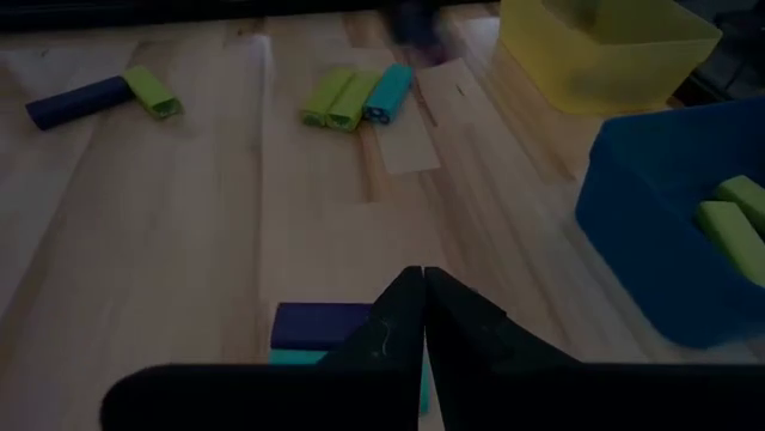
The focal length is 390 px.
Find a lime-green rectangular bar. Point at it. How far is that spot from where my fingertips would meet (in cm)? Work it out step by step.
Where the fingertips would meet: pixel (423, 283), depth ≈ 10.9 cm
Lime-green rectangular bar: pixel (155, 96), depth ≈ 33.3 cm
Ahead = object depth - fingertip depth = 33.3 - 10.9 = 22.4 cm
Right of the fingertips ≈ -20.9 cm
Down from the fingertips ≈ -12.3 cm
Total distance = √(ahead² + right² + down²) = √(22.4² + (-20.9)² + (-12.3)²) = 33.0 cm
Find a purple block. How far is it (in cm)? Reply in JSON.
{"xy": [314, 327], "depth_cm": 19.8}
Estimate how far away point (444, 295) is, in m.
0.09
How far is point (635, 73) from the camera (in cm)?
31.6
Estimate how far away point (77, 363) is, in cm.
19.7
